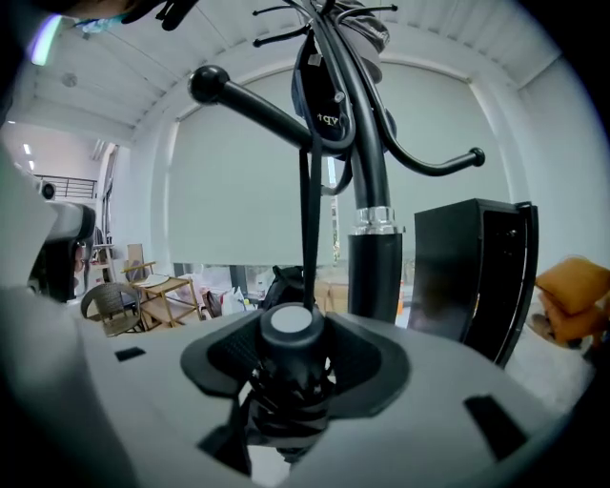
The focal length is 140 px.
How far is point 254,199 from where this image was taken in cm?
101.9

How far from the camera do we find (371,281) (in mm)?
101

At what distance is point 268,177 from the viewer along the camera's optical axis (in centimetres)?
98.0

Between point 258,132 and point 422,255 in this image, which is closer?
point 422,255

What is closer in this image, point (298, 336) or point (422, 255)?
point (298, 336)

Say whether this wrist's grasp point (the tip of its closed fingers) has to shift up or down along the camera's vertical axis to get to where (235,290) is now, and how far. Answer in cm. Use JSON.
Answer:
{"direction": "down", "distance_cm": 32.2}

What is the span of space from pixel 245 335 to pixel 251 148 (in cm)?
125.9

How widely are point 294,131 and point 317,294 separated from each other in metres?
0.907

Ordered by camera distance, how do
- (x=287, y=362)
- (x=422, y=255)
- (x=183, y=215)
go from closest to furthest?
1. (x=287, y=362)
2. (x=422, y=255)
3. (x=183, y=215)

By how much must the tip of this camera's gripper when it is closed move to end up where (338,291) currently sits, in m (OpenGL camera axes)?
(0.237, -0.233, -0.706)

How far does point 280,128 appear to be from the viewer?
0.203 ft

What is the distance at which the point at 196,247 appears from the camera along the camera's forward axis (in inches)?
46.82

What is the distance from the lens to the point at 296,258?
1002mm

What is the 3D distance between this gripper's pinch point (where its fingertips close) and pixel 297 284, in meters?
0.843

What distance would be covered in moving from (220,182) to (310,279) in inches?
50.95

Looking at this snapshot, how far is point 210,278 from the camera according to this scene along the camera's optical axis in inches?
49.39

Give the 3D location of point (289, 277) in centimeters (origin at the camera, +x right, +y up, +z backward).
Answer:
(-6.8, -22.6, -91.6)

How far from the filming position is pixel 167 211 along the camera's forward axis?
1.243m

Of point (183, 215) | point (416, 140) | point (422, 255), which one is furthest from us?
point (183, 215)

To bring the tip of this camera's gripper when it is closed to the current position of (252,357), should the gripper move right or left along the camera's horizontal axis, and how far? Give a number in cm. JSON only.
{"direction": "left", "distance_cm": 2.8}

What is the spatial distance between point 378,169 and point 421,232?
0.638 meters

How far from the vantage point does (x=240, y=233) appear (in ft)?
3.516

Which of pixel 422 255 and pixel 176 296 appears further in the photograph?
pixel 176 296

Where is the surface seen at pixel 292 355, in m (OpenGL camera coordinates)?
(-0.005, -0.075, -0.082)

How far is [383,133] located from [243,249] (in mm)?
1117

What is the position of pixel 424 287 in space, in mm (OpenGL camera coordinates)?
(545, -194, -499)

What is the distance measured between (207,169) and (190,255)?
0.842 meters
